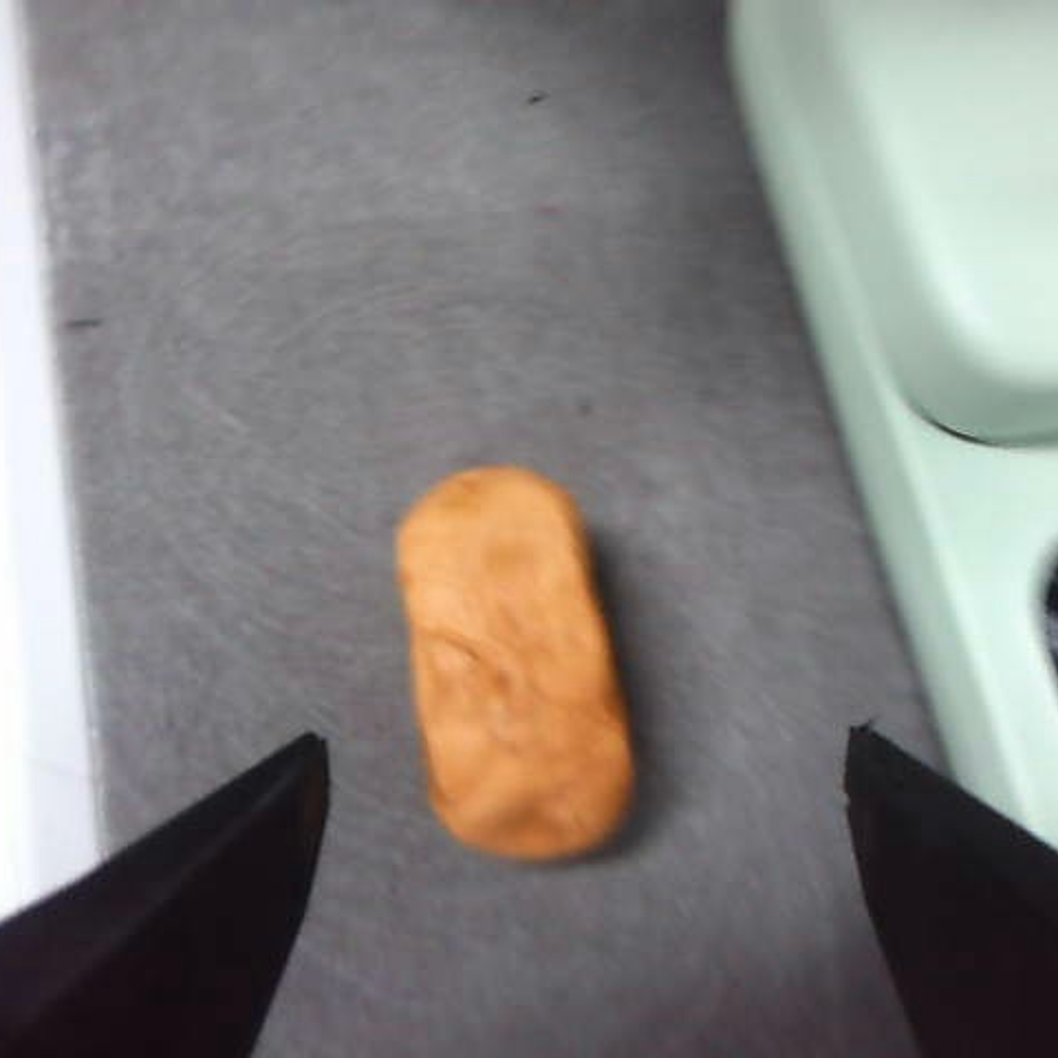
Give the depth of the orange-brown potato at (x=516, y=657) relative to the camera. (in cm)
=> About 22.6 cm
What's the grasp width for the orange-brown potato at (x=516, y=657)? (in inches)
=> About 1.8 in
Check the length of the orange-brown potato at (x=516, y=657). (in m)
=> About 0.095 m
